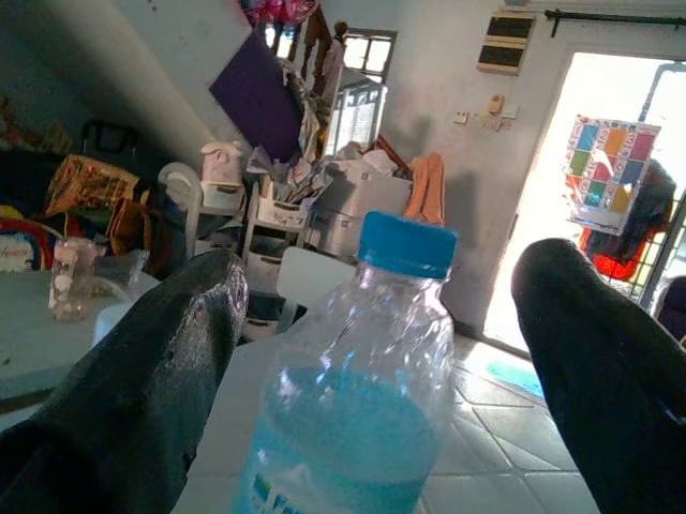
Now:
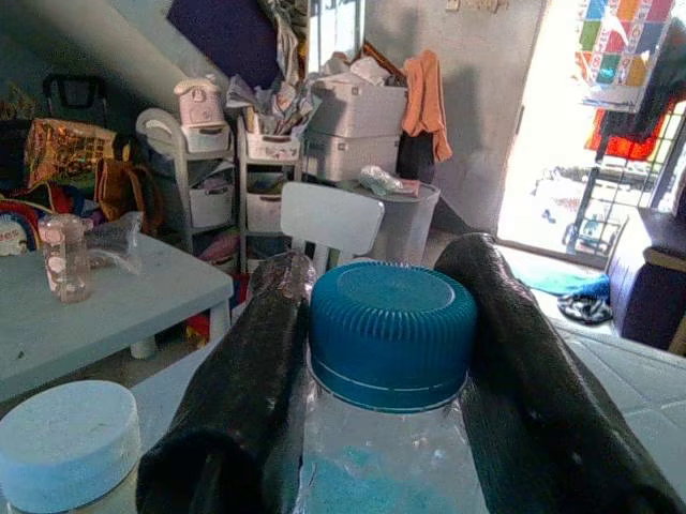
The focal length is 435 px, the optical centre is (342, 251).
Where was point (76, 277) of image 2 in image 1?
[76, 299]
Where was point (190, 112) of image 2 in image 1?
[211, 171]
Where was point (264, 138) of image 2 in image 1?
[275, 204]
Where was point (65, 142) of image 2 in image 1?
[91, 179]
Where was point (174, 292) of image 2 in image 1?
hidden
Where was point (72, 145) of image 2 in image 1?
[96, 182]
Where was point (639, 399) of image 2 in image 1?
hidden
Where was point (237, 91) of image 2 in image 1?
[258, 159]
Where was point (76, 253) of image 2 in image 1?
[83, 275]
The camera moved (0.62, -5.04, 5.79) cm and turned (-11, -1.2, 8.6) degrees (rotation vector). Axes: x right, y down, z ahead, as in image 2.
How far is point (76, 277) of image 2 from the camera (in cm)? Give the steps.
Match in image 1: (76, 299)
Lens distortion: small
With the camera's turn undone = (76, 299) rotated by (11, 1.2, -8.6) degrees = (95, 253)
Disparity in y = 253 − 277 = -24 px
Pixels from centre = 253 − 251 = 2 px
Depth = (focal length × move down − pixels from centre × move ahead) / disparity = (435 × (-5.04) − 2 × 5.79) / (-24) = (-2192.4 − 11.58) / (-24) = -2203.98 / (-24) = 91.8 cm
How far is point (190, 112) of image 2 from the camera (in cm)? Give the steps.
Match in image 1: (211, 171)
Lens distortion: small
With the camera's turn undone = (211, 171) rotated by (11, 1.2, -8.6) degrees = (197, 103)
Disparity in y = 103 − 112 = -9 px, too small to triangulate
Estimated depth ≈ 146.7 cm
